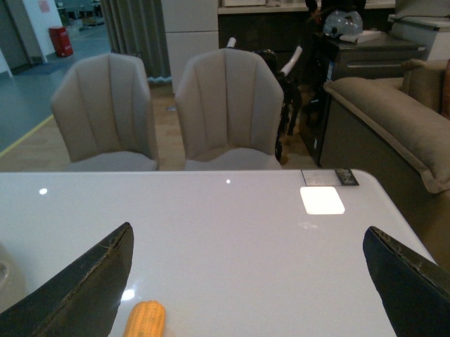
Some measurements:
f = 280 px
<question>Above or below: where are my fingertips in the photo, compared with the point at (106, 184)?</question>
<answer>In the photo, the fingertips are below the point at (106, 184).</answer>
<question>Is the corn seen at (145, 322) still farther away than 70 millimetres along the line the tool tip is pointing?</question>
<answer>Yes.</answer>
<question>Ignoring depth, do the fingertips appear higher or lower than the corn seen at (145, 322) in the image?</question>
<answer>The fingertips are higher in the image.</answer>
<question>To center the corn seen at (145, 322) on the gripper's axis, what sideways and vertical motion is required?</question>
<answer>It's 114 millimetres left and 289 millimetres down.</answer>
